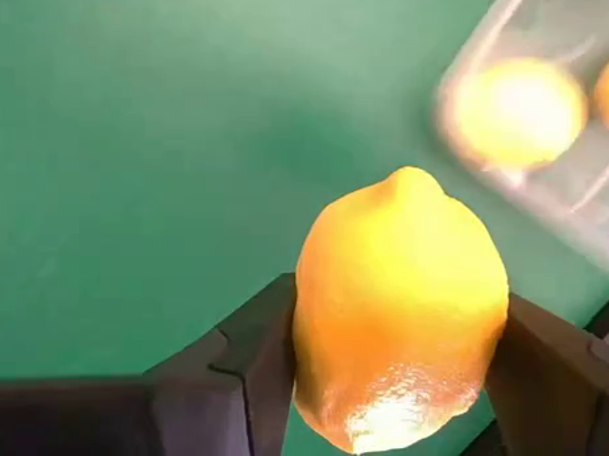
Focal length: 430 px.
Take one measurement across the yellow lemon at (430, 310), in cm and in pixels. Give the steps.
Actual span ≈ 4.2 cm
Opposite edges: (295, 310), (506, 310)
Span in the image = 506 - 295 = 211 px
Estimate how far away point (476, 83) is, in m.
0.218
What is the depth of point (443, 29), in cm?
23.0
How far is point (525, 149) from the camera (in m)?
0.215
